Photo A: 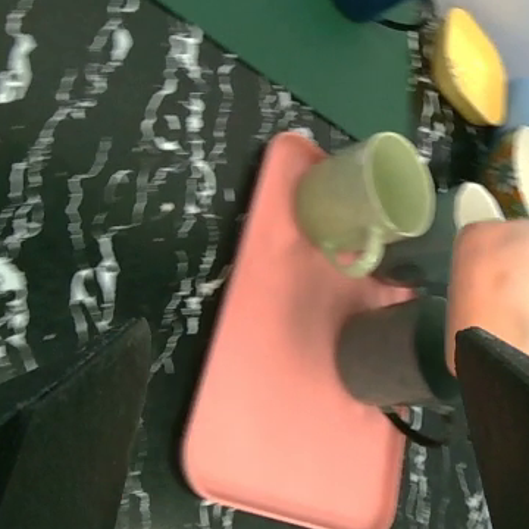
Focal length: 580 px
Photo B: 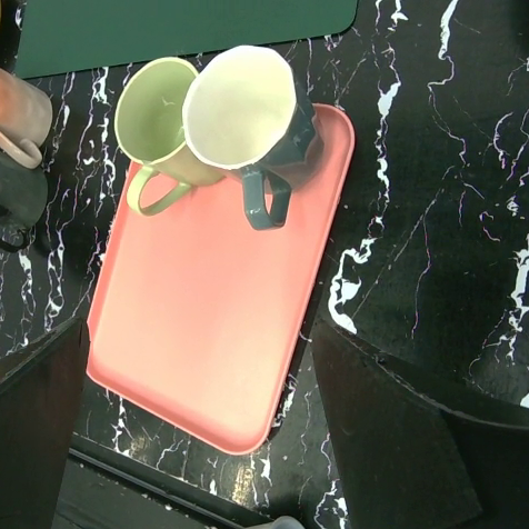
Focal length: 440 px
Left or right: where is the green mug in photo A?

Right.

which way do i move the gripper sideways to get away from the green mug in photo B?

Right.

